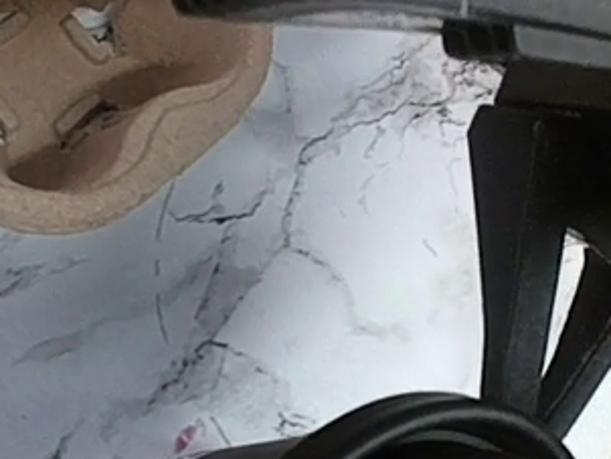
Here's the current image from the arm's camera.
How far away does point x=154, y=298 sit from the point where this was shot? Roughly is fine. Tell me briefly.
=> 0.20 m from the camera.
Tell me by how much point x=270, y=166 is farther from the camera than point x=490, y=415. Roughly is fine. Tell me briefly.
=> Close to 0.13 m.
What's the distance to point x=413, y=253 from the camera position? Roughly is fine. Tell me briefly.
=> Roughly 0.24 m.
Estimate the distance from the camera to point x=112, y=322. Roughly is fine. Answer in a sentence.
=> The depth is 0.19 m.
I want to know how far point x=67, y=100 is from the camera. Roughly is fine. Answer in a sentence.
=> The depth is 0.20 m.
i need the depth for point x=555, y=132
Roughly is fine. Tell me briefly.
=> Close to 0.13 m.
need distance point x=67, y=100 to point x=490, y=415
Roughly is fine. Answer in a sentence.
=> My estimate is 0.15 m.
